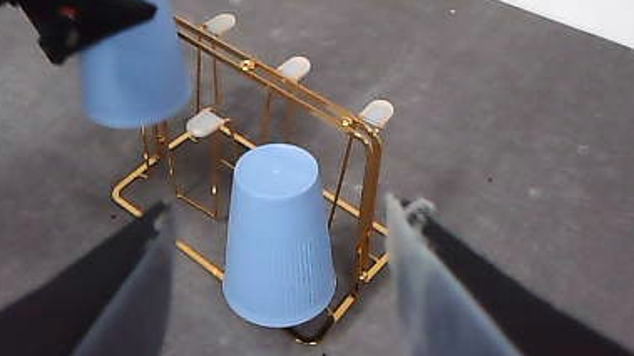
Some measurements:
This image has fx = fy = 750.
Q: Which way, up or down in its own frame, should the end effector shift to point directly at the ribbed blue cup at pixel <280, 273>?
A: down
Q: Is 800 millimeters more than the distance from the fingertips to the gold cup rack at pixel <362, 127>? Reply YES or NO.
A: YES
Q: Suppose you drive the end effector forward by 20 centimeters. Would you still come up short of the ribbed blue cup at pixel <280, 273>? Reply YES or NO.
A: YES
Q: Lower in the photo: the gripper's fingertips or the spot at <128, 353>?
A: the spot at <128, 353>
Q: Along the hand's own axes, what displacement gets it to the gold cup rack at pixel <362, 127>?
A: right 45 millimeters, down 141 millimeters and forward 335 millimeters
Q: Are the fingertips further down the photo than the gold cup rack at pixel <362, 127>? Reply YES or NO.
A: YES
